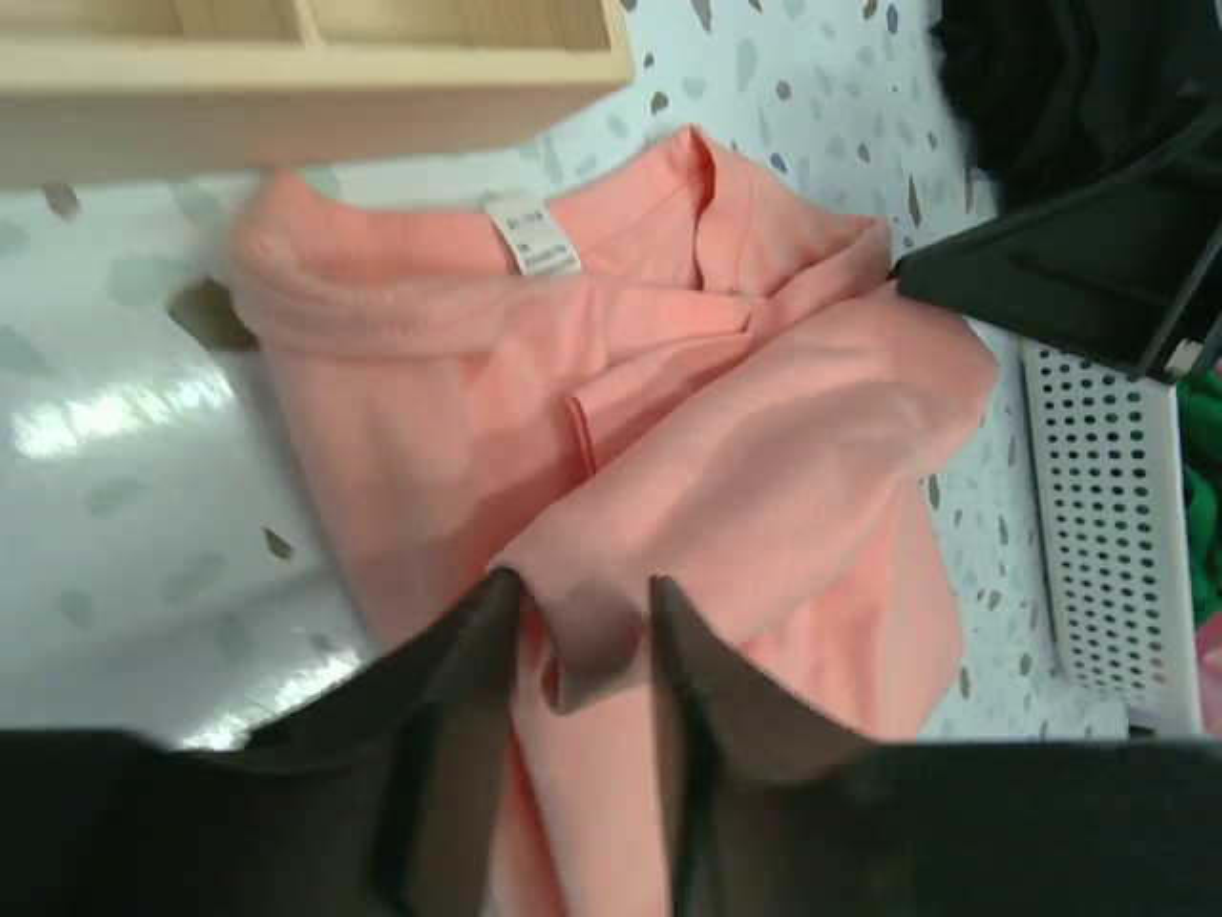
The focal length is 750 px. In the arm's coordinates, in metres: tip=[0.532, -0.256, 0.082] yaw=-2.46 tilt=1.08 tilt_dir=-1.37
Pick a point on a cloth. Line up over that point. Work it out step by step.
Cloth: at (718, 409)
Going straight down, the gripper lands at: (577, 586)
Gap right in the picture ~ 0.063 m
Gap up in the picture ~ 0.043 m
Picture right, in the arm's axes = (cos(yaw), sin(yaw)) = (cos(-2.46), sin(-2.46)) = (-0.777, -0.630)
Picture up, in the arm's axes = (-sin(yaw), cos(yaw)) = (0.630, -0.777)
Move = gap right * picture right + gap up * picture up = 0.063 * (-0.777, -0.630) + 0.043 * (0.630, -0.777) = (-0.022, -0.073) m
Target = tip + move = (0.532, -0.256) + (-0.022, -0.073) = (0.510, -0.329) m
Distance to move = sqrt((-0.022)**2 + (-0.073)**2) = 0.076 m
Lined up before the move (within 0.02 m)? 0.076 >= 0.02, so no
